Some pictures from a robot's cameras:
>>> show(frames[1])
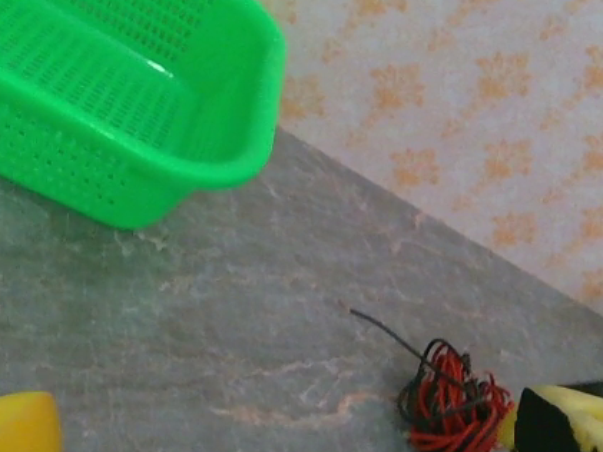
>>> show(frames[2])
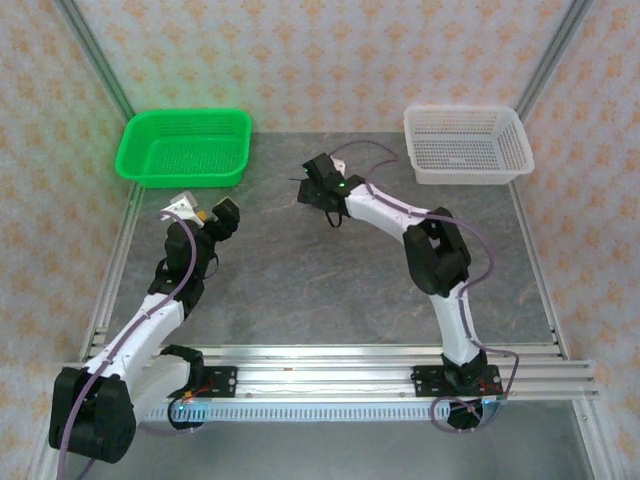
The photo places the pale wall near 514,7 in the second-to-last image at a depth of 47.7 centimetres.
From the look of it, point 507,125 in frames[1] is 55.0 centimetres from the camera.
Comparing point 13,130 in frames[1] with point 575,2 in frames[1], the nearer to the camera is point 13,130 in frames[1].
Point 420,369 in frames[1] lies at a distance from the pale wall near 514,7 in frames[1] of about 31.1 centimetres.
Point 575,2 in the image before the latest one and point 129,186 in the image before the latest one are 39.8 centimetres apart.
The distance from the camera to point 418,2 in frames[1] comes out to 47.7 centimetres.
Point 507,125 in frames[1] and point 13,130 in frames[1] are 44.1 centimetres apart.
